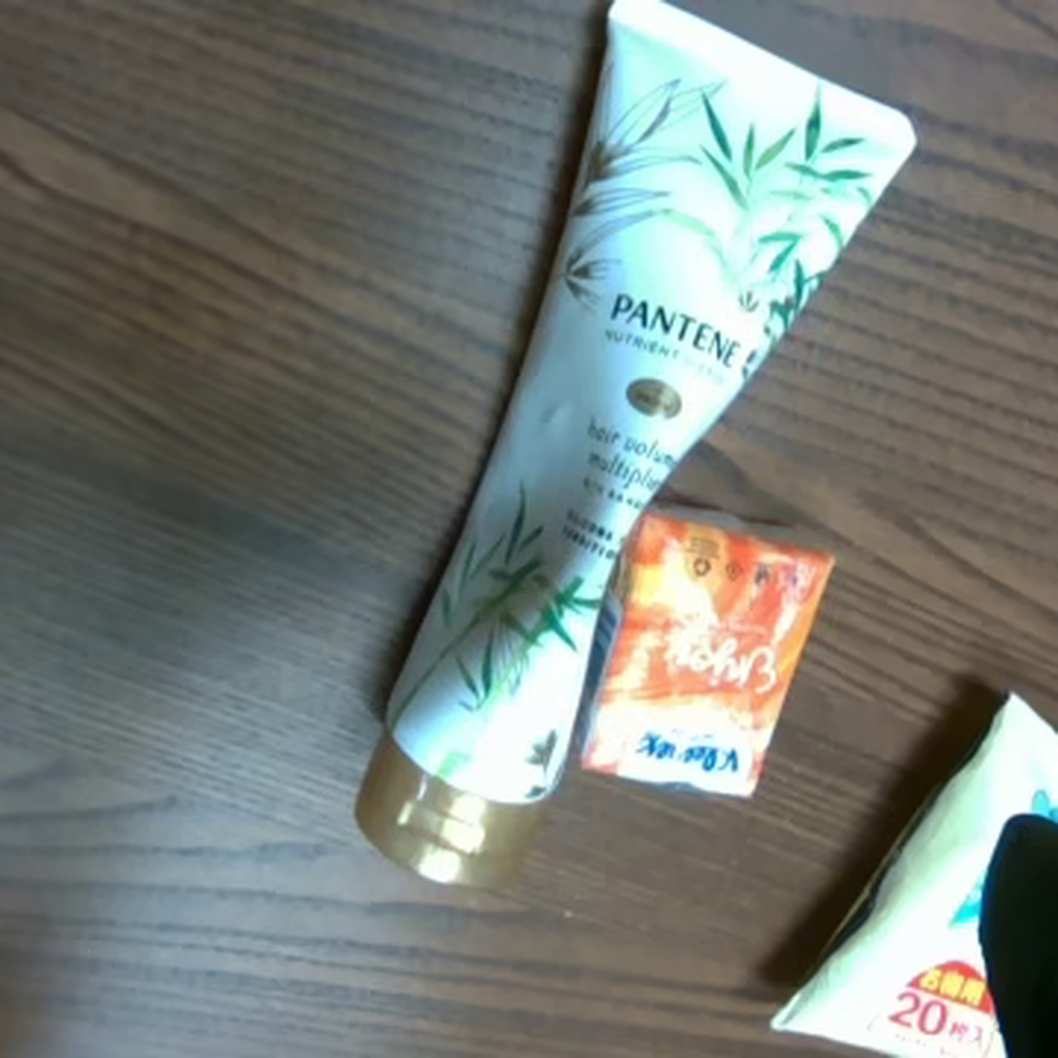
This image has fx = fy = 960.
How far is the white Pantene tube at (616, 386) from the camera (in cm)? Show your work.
Real span: about 21.0 cm
Opposite edges: (394, 859), (772, 56)
Apparent span = sqrt((772 - 394)^2 + (859 - 56)^2) = 888 px
Depth = focal length * real span / apparent span = 960 * 21.0 / 888 = 22.7 cm
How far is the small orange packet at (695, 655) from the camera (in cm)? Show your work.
Real span: about 7.5 cm
Opposite edges: (652, 784), (739, 525)
Apparent span = sqrt((739 - 652)^2 + (784 - 525)^2) = 273 px
Depth = focal length * real span / apparent span = 960 * 7.5 / 273 = 26.4 cm
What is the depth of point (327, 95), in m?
0.225
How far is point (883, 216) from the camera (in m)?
0.248
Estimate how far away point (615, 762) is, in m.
0.260
